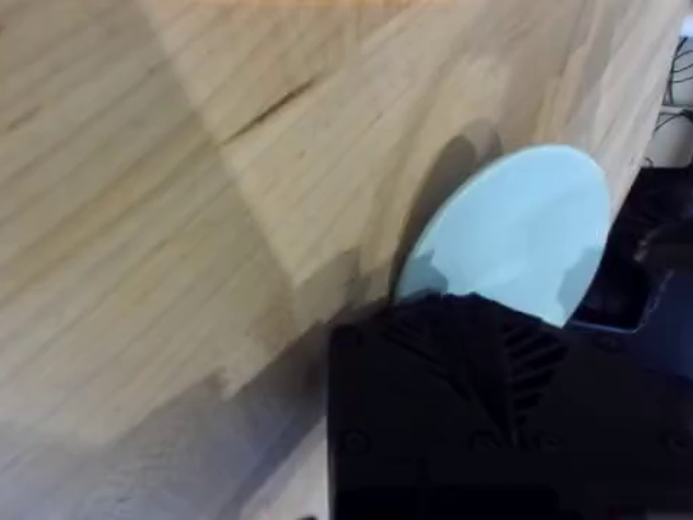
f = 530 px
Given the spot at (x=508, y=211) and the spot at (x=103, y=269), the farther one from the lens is the spot at (x=508, y=211).
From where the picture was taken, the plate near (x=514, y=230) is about 20.1 cm away.
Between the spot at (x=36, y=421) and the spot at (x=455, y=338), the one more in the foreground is the spot at (x=36, y=421).
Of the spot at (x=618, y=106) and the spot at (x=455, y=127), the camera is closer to the spot at (x=455, y=127).
